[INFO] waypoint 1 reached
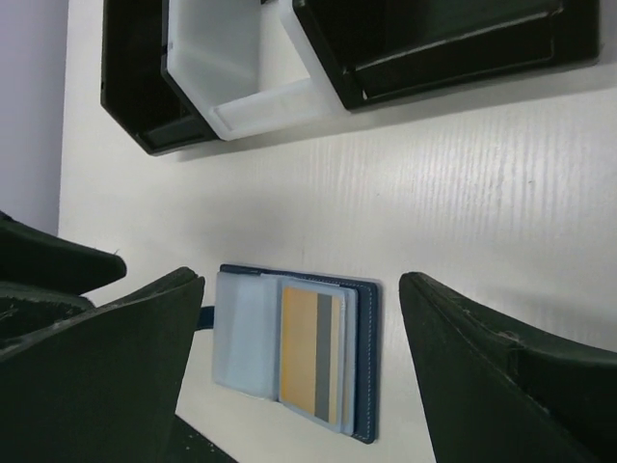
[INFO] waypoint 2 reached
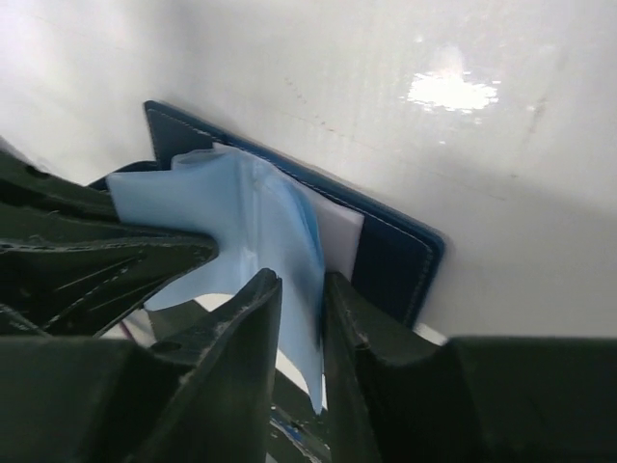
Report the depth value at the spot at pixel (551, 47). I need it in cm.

8.1 centimeters

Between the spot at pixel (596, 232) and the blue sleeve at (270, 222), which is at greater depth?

the blue sleeve at (270, 222)

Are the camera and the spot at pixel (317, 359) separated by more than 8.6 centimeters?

yes

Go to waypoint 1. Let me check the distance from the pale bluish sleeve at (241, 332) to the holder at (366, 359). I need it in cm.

10.9 centimeters

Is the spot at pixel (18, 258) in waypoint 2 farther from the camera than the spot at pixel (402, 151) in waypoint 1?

no

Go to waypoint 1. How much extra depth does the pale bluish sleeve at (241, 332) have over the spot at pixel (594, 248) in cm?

13.1 centimeters

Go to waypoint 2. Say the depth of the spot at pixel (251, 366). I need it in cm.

8.5 centimeters

